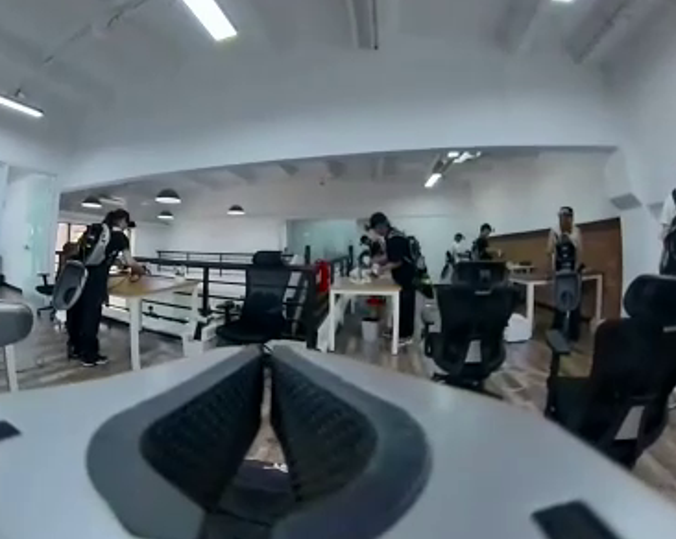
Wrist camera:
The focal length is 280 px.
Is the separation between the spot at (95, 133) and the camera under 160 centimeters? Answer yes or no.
no
